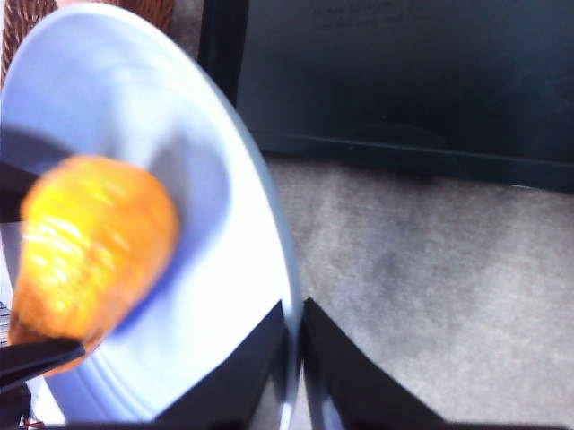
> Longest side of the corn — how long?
about 6.7 cm
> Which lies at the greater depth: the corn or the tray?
the tray
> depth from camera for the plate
about 13.2 cm
